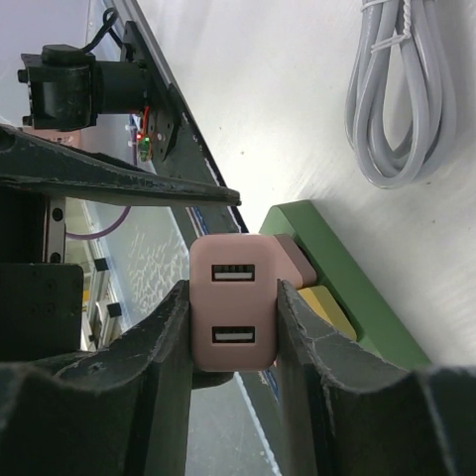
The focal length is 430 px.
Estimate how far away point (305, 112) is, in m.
0.30
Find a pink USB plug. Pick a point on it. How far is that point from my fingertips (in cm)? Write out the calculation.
Where the fingertips would meet: at (234, 287), depth ≈ 15.0 cm
Pink USB plug: at (233, 260), depth ≈ 12.2 cm
Ahead = object depth - fingertip depth = 12.2 - 15.0 = -2.8 cm
Right of the fingertips ≈ 0.0 cm
Down from the fingertips ≈ -1.1 cm
Straight-line distance = sqrt(ahead^2 + right^2 + down^2) = sqrt((-2.8)^2 + 0.0^2 + (-1.1)^2) = 3.0 cm
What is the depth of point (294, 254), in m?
0.27
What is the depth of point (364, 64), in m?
0.21
